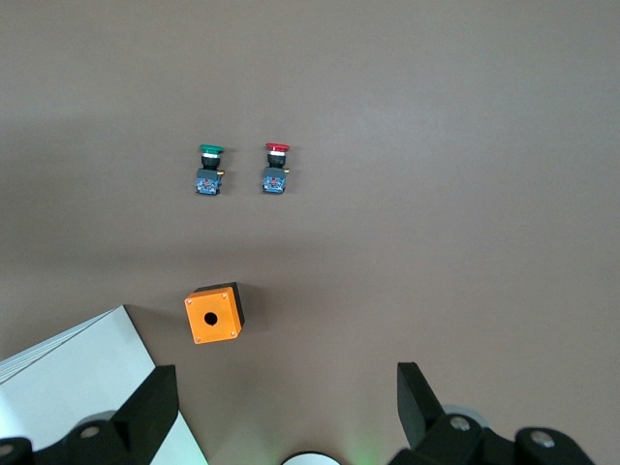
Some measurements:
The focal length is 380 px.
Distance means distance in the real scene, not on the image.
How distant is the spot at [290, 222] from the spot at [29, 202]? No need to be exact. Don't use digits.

Eighteen inches.

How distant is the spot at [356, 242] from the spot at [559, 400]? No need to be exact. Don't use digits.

Eighteen inches.

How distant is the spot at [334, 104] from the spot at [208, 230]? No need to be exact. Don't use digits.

Twelve inches.

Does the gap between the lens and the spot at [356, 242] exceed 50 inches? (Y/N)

N.

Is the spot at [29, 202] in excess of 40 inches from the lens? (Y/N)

N.

